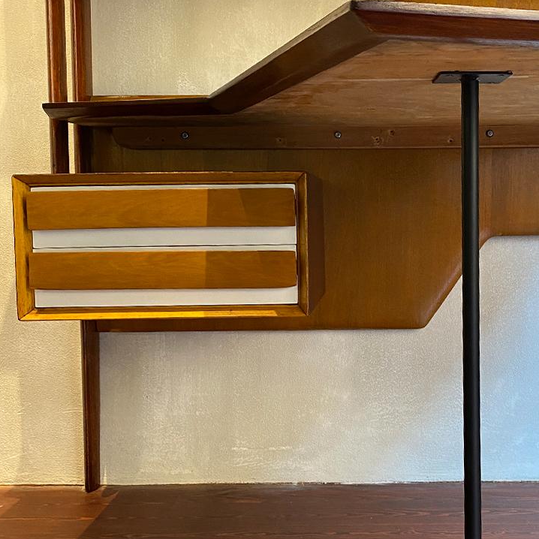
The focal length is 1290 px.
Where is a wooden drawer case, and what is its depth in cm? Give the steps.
Position in the image: (166, 245)
Opposite edges: (15, 245), (319, 245)
Size in the image = 319 − 15 = 304 px
Actual size ≈ 48.8 cm
Depth = focal length × actual size ÷ size in the image = 1290 × 48.8 ÷ 304 = 207.1 cm
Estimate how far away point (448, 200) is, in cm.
250.5
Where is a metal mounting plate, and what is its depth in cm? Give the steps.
Position in the image: (471, 73)
Opposite edges: (432, 79), (512, 75)
Size in the image = √((512 − 432)² + (79 − 75)²) = 80 px
Actual size ≈ 10.5 cm
Depth = focal length × actual size ÷ size in the image = 1290 × 10.5 ÷ 80 = 169.3 cm
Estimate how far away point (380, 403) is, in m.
2.560
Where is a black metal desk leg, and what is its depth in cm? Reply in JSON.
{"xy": [473, 373], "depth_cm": 168.4}
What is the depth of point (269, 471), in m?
2.572
